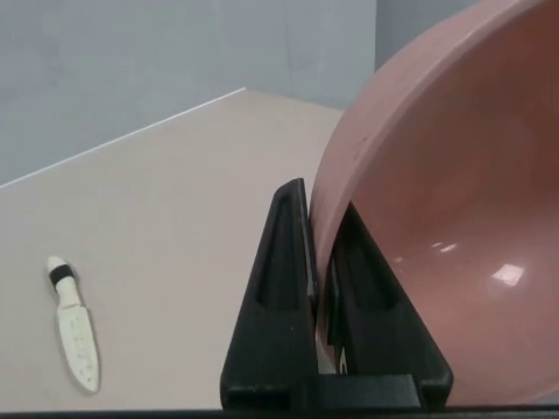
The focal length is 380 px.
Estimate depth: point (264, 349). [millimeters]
67 millimeters.
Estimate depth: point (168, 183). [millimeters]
598 millimeters.
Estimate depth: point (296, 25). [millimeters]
1011 millimeters.
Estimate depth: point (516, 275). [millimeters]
155 millimeters.
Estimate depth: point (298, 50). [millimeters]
1057 millimeters.
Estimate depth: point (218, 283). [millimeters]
398 millimeters.
